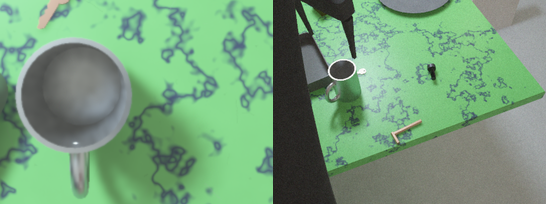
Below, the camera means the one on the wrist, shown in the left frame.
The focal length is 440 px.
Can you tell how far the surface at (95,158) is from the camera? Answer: It's roughly 341 millimetres from the lens.
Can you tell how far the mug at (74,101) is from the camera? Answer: It's roughly 331 millimetres from the lens.
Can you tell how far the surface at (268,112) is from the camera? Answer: It's roughly 347 millimetres from the lens.
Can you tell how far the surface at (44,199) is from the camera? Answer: It's roughly 341 millimetres from the lens.
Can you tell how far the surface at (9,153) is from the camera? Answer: It's roughly 335 millimetres from the lens.
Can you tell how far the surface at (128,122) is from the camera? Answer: It's roughly 340 millimetres from the lens.
